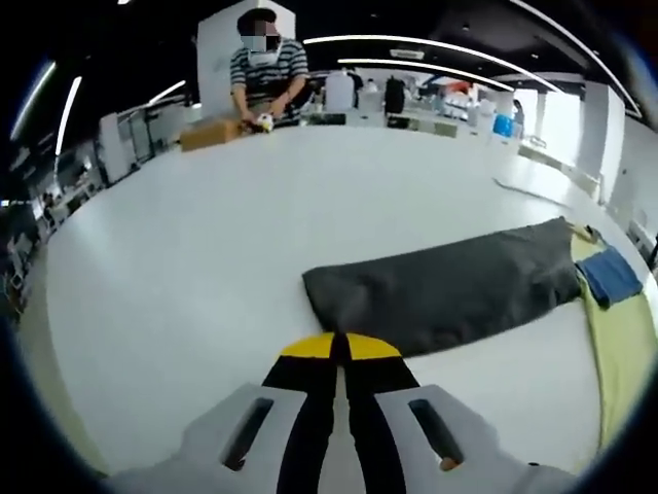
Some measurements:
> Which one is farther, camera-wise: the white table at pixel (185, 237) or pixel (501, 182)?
Pixel (501, 182), by depth.
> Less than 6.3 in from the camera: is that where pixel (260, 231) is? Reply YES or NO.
NO.
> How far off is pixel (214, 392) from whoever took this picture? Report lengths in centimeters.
It's 11.0 cm away.
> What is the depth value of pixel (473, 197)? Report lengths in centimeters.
Estimated at 31.2 cm.
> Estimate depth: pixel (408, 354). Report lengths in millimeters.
It's roughly 138 mm from the lens.
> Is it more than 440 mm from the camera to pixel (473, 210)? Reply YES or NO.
NO.
